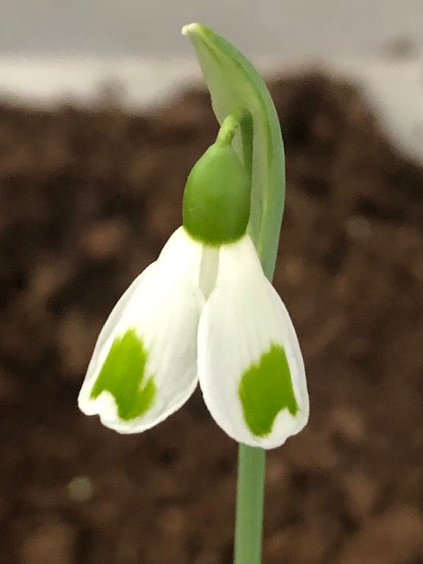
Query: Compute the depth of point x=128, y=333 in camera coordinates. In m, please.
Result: Maybe 0.140 m.
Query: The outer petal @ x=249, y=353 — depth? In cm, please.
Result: Roughly 13.7 cm from the viewpoint.
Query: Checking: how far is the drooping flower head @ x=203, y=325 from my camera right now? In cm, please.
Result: Roughly 13.7 cm from the viewpoint.
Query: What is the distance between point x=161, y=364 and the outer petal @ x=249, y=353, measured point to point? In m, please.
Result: I get 0.009 m.
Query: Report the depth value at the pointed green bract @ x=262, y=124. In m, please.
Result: Looks like 0.150 m.
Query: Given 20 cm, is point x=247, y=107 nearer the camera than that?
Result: Yes
